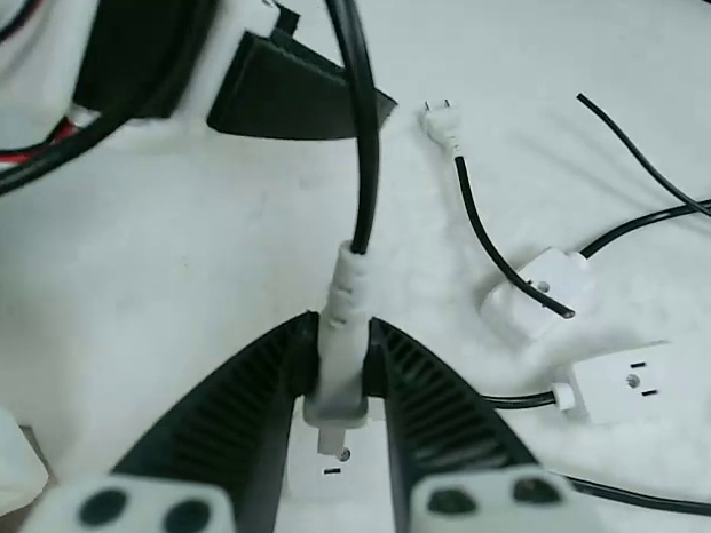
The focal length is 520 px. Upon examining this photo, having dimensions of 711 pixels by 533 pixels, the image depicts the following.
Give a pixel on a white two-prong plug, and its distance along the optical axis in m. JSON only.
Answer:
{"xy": [336, 366], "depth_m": 0.124}

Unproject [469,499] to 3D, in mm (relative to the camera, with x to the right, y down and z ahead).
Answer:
(17, 34, 77)

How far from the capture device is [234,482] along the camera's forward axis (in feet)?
0.27

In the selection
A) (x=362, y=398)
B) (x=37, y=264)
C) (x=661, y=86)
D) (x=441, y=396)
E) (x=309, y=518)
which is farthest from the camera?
(x=661, y=86)

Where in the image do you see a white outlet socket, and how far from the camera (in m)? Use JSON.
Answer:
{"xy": [328, 467], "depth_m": 0.232}

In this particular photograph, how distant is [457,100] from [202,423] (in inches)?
11.99

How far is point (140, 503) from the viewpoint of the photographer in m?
0.07

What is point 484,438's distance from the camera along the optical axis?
9.2 centimetres

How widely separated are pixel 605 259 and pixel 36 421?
296 millimetres

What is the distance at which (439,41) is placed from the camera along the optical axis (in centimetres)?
38.0

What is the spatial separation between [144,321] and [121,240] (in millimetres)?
58

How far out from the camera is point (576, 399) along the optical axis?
242mm

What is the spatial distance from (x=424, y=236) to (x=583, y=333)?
95mm

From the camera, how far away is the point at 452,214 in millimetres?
300

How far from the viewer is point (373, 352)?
4.88 inches

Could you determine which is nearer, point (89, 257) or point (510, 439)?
point (510, 439)

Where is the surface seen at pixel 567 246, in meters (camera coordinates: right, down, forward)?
(0.115, -0.011, 0.285)

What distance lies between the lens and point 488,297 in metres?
0.26

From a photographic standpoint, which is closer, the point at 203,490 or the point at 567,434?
the point at 203,490
